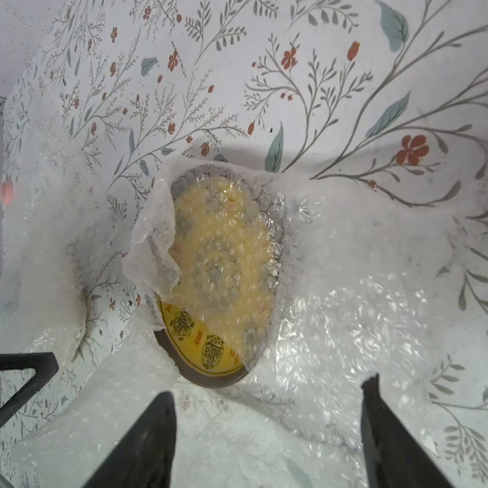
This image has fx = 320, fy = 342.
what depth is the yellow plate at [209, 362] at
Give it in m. ~0.242 metres
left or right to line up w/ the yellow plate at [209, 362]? left
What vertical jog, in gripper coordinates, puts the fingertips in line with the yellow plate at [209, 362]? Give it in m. down 0.103 metres
